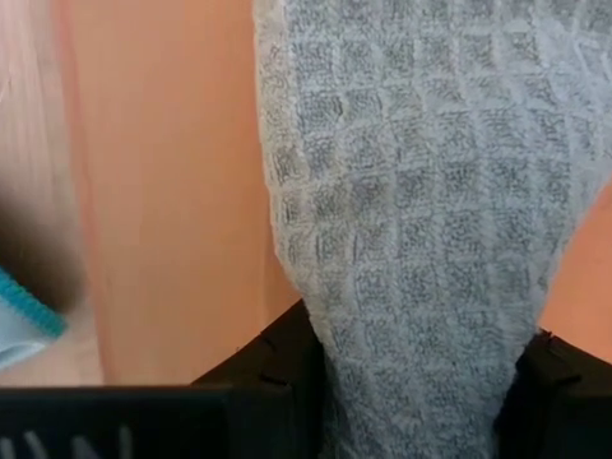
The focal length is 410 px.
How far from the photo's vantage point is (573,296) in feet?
0.37

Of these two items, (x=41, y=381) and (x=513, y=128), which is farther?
(x=41, y=381)

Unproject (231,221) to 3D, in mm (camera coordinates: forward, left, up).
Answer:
(119, 21, 2)

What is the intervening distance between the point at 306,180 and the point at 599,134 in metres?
0.06

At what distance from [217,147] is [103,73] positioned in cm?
3.3

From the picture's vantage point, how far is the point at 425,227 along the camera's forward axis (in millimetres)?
71

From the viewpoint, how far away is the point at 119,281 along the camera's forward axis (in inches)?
5.07

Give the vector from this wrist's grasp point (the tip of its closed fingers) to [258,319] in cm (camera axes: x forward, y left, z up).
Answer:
(1.9, 3.5, -0.7)

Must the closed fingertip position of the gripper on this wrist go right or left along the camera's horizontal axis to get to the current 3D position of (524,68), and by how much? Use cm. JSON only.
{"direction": "right", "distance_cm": 2.0}

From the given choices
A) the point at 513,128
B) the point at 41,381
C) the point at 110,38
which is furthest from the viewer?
the point at 41,381

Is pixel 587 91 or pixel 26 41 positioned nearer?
pixel 587 91

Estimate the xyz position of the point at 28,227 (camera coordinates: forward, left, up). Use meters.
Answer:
(0.127, 0.080, 0.001)

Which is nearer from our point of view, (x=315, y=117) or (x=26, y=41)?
(x=315, y=117)

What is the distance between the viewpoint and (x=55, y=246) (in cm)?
12.8

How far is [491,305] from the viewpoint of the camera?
69mm

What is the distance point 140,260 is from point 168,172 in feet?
0.09

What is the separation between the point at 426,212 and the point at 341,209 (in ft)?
0.05

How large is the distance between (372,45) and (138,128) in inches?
2.70

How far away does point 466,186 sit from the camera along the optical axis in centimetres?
7.0

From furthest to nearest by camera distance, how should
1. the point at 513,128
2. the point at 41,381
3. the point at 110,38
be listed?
1. the point at 41,381
2. the point at 110,38
3. the point at 513,128

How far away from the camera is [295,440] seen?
0.07 m

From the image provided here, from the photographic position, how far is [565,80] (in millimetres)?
73

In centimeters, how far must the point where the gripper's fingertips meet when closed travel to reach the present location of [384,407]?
3.7

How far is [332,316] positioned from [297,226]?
1.8 cm

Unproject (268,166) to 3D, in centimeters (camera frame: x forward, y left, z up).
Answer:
(8.4, 0.7, 1.3)

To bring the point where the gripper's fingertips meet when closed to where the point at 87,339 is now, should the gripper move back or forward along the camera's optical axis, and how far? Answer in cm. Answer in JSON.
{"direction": "forward", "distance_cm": 2.8}

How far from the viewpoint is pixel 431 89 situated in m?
0.07
